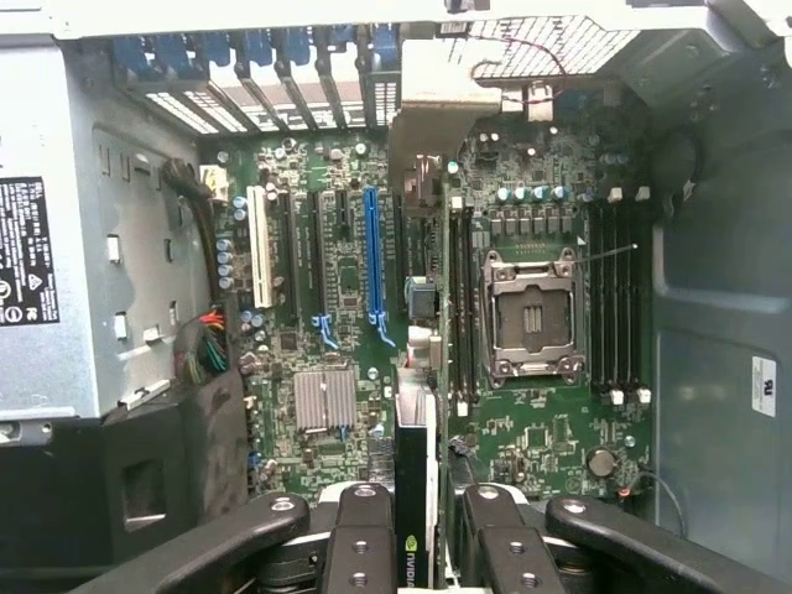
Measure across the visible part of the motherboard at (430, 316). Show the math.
Physical size ≈ 30.7 cm
Endpoints: (240, 340), (648, 290)
Size in pixels = √((648 − 240)² + (340 − 290)²) = 411 px
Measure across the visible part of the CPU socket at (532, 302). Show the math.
Physical size ≈ 8.4 cm
Endpoints: (531, 262), (534, 375)
Size in pixels = √((534 − 531)² + (375 − 262)²) = 113 px
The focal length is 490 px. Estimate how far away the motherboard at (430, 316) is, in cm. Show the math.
Distance = focal length × physical size ÷ size in pixels = 490 × 30.7 ÷ 411 = 36.6 cm
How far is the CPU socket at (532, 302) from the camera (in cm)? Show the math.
Distance = focal length × physical size ÷ size in pixels = 490 × 8.4 ÷ 113 = 36.4 cm
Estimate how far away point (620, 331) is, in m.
0.364
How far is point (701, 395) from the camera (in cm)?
31.3
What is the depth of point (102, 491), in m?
0.219
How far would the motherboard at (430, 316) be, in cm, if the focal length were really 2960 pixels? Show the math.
Distance = focal length × physical size ÷ size in pixels = 2960 × 30.7 ÷ 411 = 221.1 cm
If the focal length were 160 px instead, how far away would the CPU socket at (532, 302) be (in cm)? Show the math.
Distance = focal length × physical size ÷ size in pixels = 160 × 8.4 ÷ 113 = 11.9 cm
